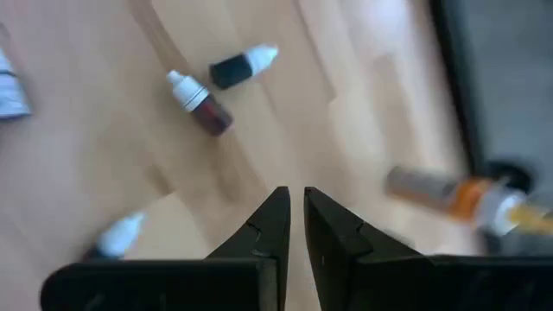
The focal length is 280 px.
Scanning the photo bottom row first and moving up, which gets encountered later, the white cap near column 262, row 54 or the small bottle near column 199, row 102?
the white cap

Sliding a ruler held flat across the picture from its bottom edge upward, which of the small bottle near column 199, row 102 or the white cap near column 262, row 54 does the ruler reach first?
the small bottle

